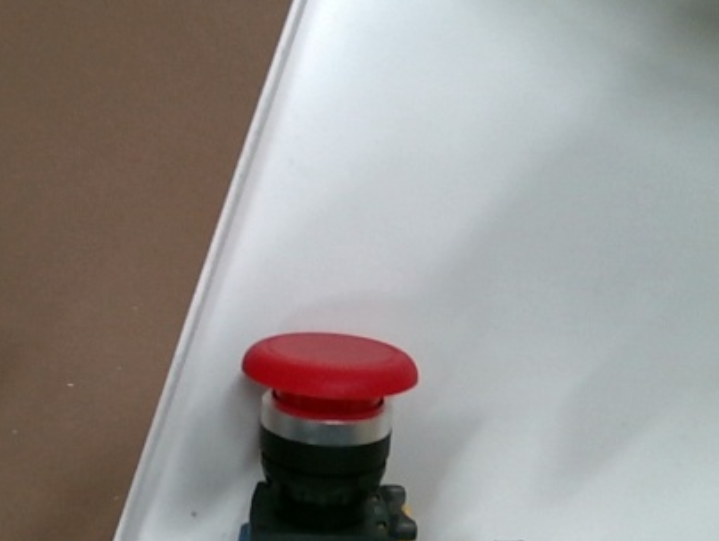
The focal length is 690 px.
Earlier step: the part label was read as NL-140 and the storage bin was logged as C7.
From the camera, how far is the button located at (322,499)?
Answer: 15 cm
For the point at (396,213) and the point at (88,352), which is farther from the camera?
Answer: the point at (88,352)
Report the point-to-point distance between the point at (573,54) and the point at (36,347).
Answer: 26 cm
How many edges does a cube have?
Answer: 12 edges
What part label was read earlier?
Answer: NL-140
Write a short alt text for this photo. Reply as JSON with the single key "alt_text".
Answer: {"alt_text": "A red mushroom-shaped push button with a silver collar and black base against a white surface"}
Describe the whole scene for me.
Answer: A red mushroom-shaped push button with a silver collar and a black body sits near the bottom of the view. Behind it is a plain white surface with soft shadows, and its slanted edge borders a brown area on the left.
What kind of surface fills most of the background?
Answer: A smooth white surface
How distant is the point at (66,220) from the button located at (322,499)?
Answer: 22 cm
